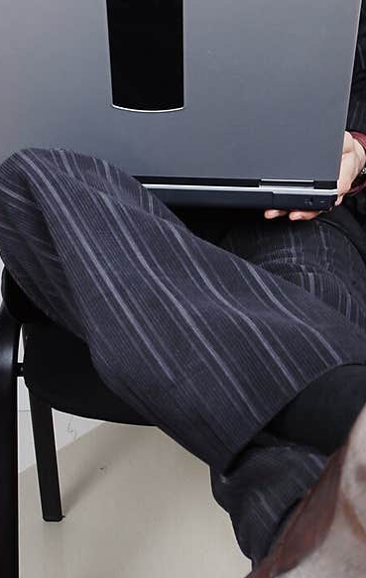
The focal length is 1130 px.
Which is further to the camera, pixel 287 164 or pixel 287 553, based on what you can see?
pixel 287 164

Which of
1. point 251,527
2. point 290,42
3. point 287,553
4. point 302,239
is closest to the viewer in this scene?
point 287,553

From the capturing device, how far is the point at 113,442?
6.45 feet

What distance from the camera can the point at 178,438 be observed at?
958mm

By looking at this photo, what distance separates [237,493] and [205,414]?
65 millimetres

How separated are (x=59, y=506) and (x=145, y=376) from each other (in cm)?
87

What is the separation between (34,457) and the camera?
1.94 meters

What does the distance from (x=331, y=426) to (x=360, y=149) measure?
574mm

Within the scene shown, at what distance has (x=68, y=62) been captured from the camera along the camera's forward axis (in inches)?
41.2

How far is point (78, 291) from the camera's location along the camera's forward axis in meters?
0.98

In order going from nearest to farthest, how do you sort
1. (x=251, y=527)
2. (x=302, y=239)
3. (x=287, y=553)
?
(x=287, y=553), (x=251, y=527), (x=302, y=239)

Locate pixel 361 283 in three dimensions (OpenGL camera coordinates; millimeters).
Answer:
(204, 7, -1283)

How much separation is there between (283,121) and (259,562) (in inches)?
17.8

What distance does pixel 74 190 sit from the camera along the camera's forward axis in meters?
1.02

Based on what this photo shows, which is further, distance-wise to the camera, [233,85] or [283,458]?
[233,85]

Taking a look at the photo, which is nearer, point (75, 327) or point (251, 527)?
point (251, 527)

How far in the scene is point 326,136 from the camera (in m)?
1.09

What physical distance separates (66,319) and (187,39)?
31 cm

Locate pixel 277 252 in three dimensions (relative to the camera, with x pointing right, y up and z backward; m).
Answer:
(0.11, 0.04, -1.26)

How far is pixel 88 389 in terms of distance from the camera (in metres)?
1.27

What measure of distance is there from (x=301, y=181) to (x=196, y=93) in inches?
6.1

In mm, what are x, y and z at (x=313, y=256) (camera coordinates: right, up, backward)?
(146, 37, -1252)

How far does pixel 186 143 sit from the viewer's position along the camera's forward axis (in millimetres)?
1099
